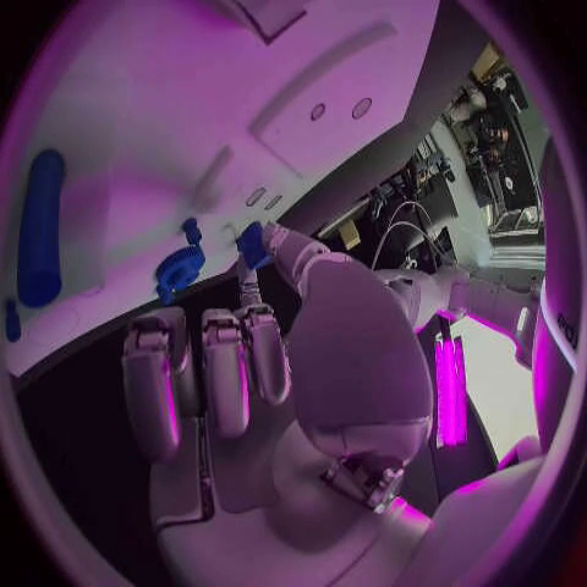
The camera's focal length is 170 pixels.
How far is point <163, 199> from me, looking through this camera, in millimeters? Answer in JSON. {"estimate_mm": 83}
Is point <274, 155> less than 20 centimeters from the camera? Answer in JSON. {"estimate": true}
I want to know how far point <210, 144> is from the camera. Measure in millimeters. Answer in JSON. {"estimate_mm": 75}
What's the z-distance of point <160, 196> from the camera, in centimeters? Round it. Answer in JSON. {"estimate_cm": 8}
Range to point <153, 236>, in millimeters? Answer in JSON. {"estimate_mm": 104}
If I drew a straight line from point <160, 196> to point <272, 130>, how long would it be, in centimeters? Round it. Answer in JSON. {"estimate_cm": 8}
